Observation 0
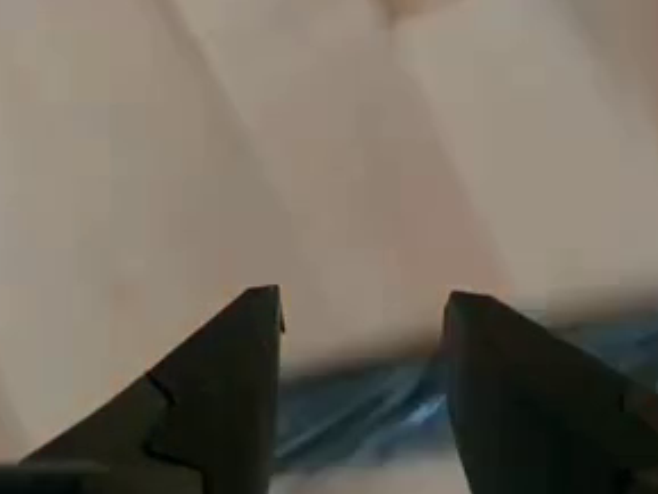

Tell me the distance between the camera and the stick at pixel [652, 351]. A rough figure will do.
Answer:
I'd say 7 inches.
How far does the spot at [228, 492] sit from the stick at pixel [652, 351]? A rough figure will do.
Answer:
6 inches or so.
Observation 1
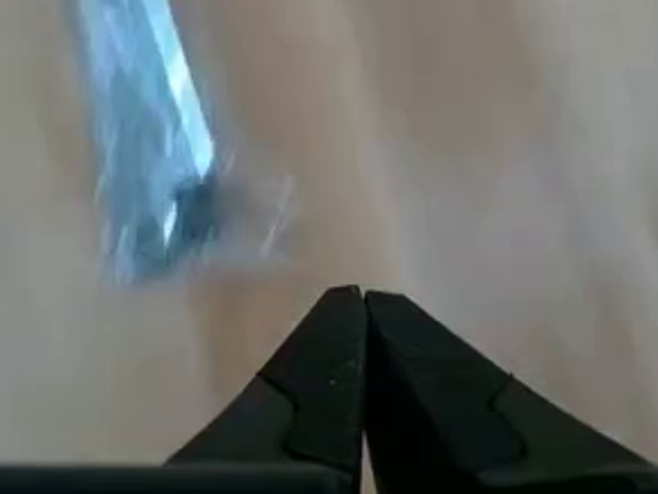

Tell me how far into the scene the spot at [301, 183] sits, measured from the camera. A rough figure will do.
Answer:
Roughly 6 inches from the viewpoint.
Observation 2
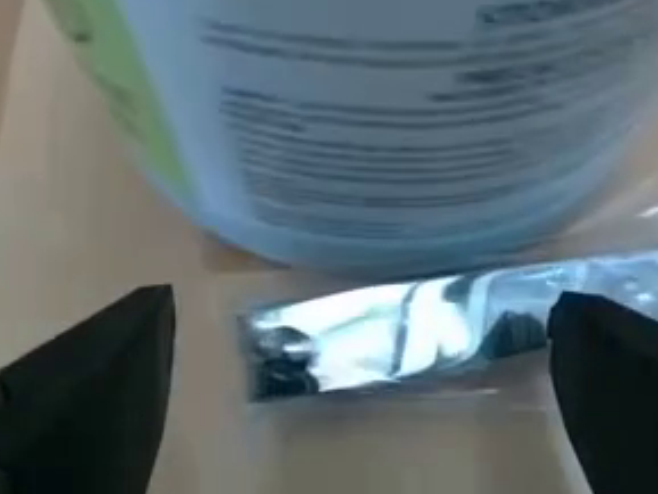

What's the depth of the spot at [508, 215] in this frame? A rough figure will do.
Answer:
It's roughly 5 inches from the lens.
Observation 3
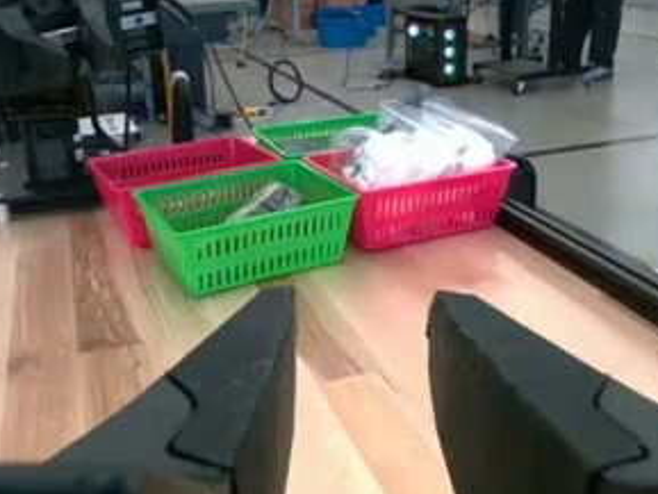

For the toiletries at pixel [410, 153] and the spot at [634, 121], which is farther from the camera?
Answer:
Farther: the spot at [634, 121]
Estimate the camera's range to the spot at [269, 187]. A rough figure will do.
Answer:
Close to 25 inches.
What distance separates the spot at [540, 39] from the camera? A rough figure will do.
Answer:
214 inches, roughly.
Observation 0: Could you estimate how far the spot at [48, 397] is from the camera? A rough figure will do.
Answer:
Roughly 8 inches from the viewpoint.
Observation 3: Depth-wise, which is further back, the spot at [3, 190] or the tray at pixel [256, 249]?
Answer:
The spot at [3, 190] is more distant.
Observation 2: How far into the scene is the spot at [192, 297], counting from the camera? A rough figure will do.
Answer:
About 5 inches.
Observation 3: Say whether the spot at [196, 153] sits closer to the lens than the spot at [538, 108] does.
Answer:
yes
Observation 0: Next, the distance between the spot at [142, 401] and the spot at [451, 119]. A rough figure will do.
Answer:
Roughly 5 inches.
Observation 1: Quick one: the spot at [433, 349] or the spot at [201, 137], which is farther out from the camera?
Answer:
That would be the spot at [201, 137].
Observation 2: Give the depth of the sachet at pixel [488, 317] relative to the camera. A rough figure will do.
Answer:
I'd say 5 inches.
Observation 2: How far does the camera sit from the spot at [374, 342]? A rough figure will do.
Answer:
Its depth is about 5 inches.
